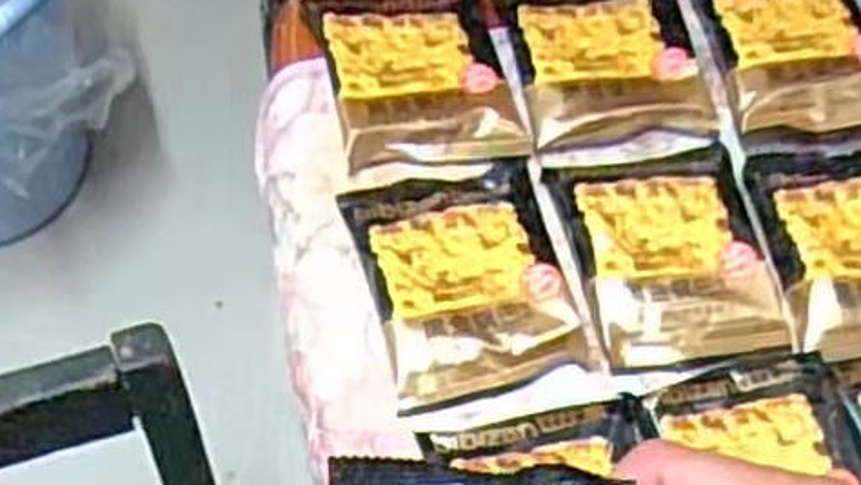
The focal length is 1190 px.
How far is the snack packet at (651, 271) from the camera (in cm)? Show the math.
Endpoints: (544, 166), (791, 345)
Real size ~ 11.8 cm
Apparent size = sqrt((791 - 544)**2 + (345 - 166)**2) = 305 px
Depth = focal length * real size / apparent size = 1190 * 11.8 / 305 = 46.0 cm
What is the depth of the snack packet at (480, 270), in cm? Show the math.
Endpoints: (420, 164), (489, 397)
Real size ~ 9.2 cm
Apparent size = sqrt((489 - 420)**2 + (397 - 164)**2) = 243 px
Depth = focal length * real size / apparent size = 1190 * 9.2 / 243 = 45.1 cm
